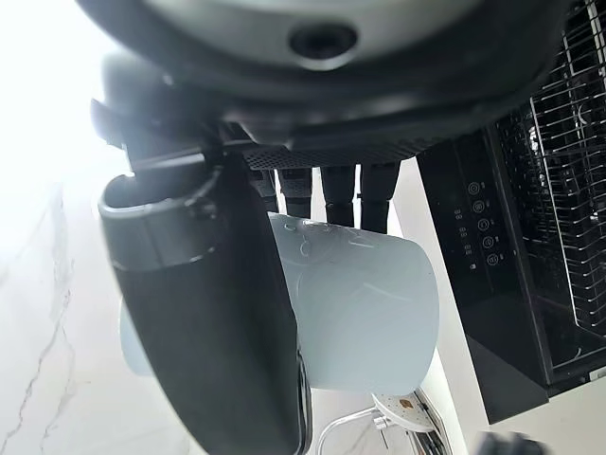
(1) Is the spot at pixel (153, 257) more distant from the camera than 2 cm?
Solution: yes
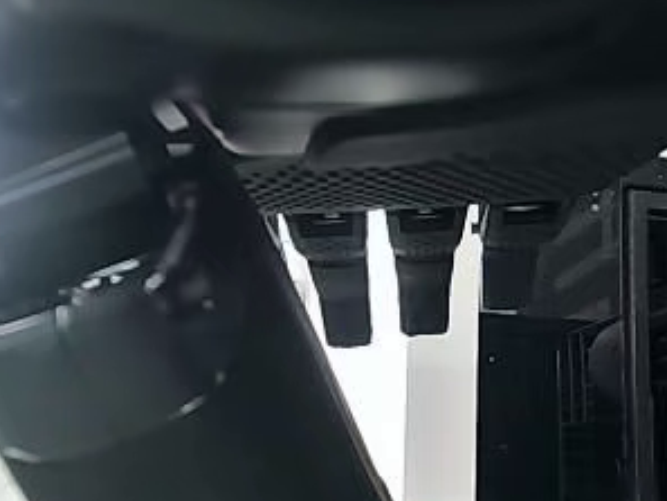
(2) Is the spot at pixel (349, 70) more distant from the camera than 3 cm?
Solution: yes
